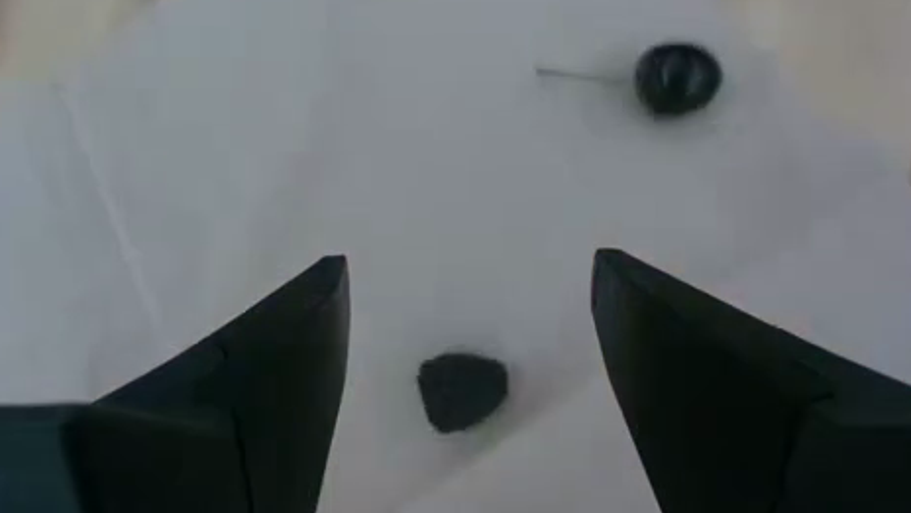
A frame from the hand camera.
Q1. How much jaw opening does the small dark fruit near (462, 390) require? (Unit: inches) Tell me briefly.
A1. Best guess: 1.1 inches.

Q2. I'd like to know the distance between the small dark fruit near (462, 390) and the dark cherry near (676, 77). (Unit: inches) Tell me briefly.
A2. Around 4.6 inches, point to point.

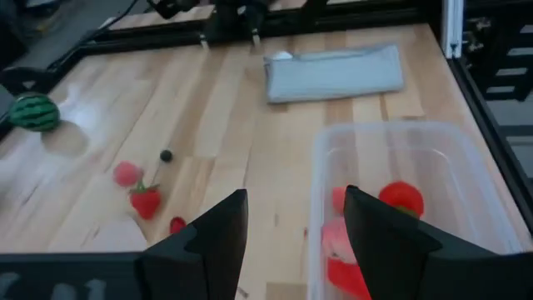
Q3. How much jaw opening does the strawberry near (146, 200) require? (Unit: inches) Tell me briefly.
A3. Best guess: 1.4 inches.

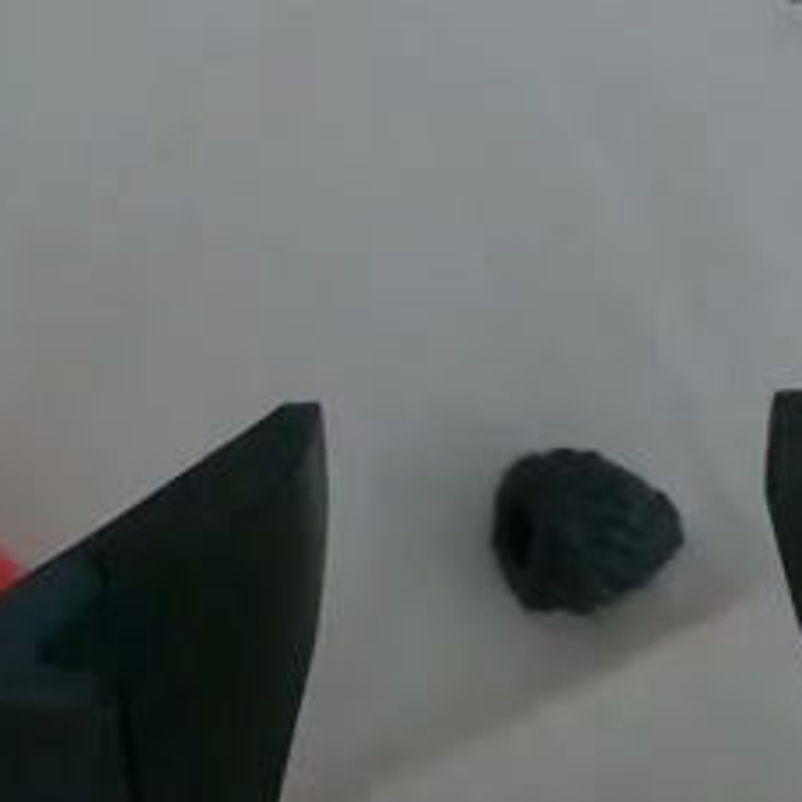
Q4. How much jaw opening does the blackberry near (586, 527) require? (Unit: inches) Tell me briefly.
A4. Best guess: 1.1 inches.

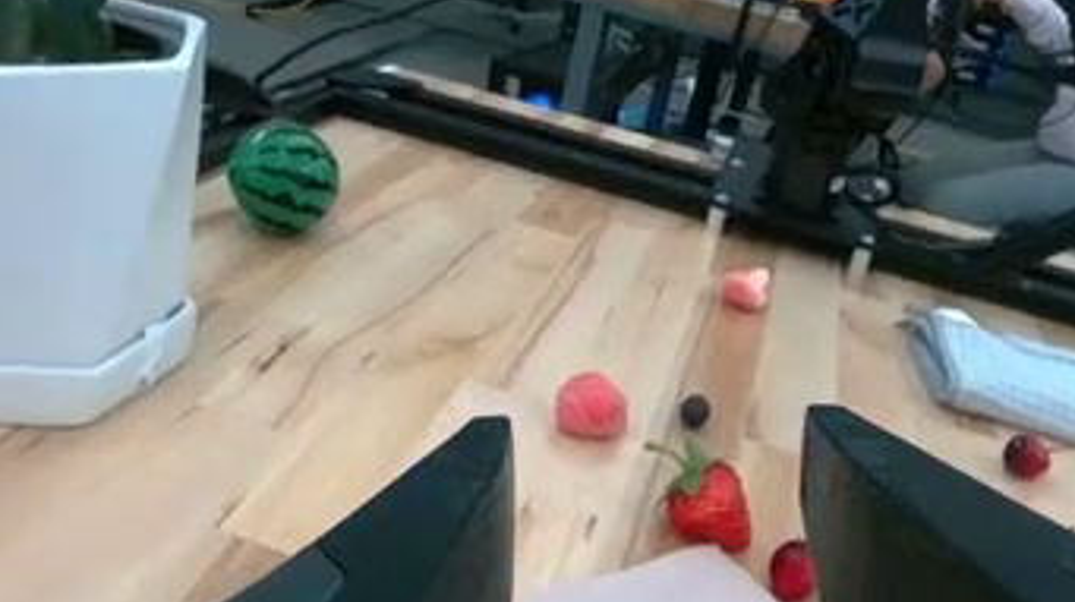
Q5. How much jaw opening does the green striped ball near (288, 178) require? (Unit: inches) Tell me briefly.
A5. Best guess: 2.4 inches.

